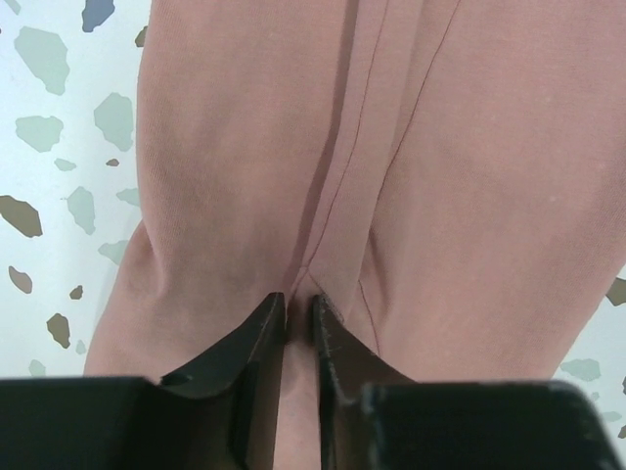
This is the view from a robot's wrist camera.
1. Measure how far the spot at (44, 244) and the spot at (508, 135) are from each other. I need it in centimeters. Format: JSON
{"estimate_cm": 20.3}
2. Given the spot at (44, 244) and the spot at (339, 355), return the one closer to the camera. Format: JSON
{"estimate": "spot at (339, 355)"}
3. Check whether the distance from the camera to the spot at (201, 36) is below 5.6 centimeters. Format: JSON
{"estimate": false}
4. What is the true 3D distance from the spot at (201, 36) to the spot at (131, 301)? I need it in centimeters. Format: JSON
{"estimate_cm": 10.3}
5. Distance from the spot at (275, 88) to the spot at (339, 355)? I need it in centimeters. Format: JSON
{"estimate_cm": 10.2}
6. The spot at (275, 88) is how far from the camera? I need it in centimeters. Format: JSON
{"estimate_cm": 14.2}
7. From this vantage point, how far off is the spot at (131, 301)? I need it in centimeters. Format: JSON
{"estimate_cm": 15.0}
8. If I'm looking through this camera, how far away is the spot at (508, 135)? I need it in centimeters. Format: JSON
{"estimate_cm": 15.0}
